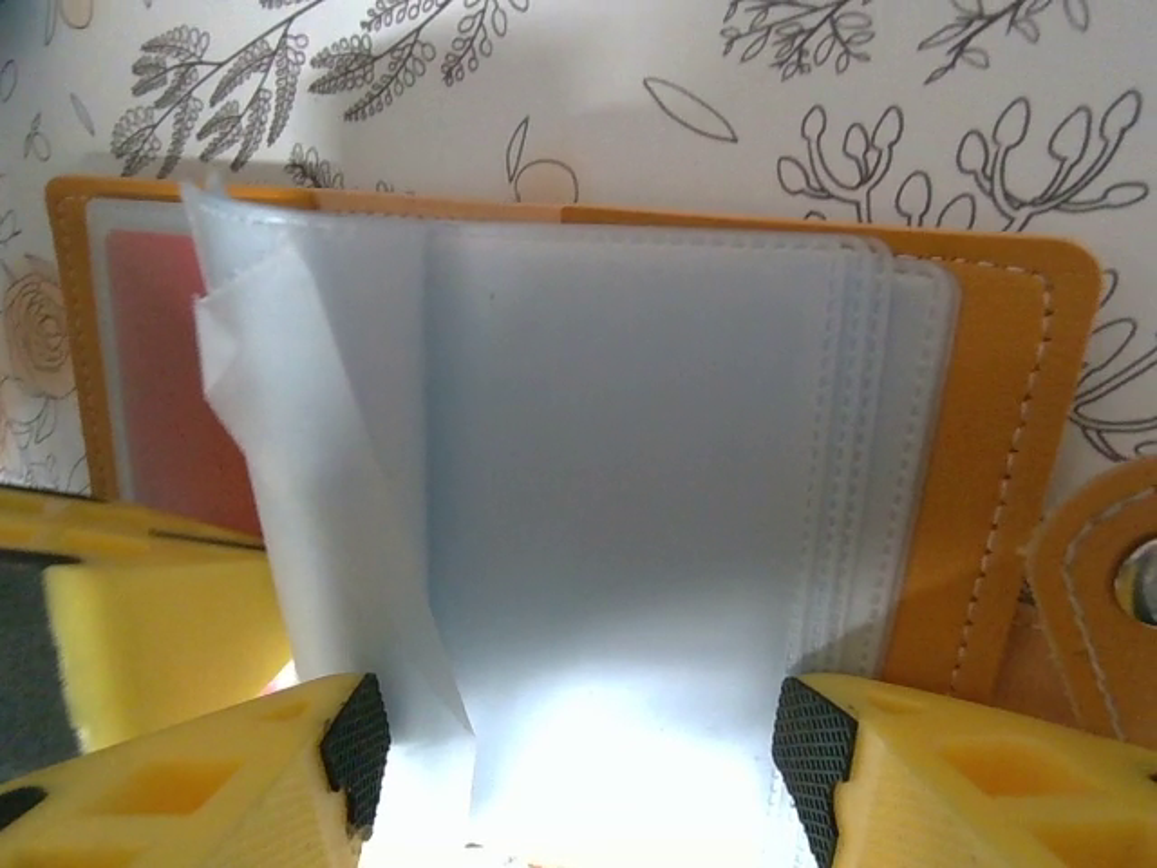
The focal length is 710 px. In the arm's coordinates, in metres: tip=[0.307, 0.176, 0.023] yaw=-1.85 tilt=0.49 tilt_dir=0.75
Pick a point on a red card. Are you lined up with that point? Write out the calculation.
Red card: pixel (167, 362)
Where the gripper would land: (609, 681)
Gap right in the picture ≈ -0.082 m
Gap up in the picture ≈ 0.042 m
Picture right, in the arm's axes = (cos(yaw), sin(yaw)) = (cos(-1.85), sin(-1.85)) = (-0.276, -0.961)
Picture up, in the arm's axes = (-sin(yaw), cos(yaw)) = (0.961, -0.276)
Move = gap right × picture right + gap up × picture up = -0.082 × (-0.276, -0.961) + 0.042 × (0.961, -0.276) = (0.063, 0.067) m
Target = tip + move = (0.307, 0.176) + (0.063, 0.067) = (0.370, 0.243) m
Distance to move = √(0.063² + 0.067²) = 0.092 m
Lined up (within 0.02 m)? 0.092 ≥ 0.02, so no
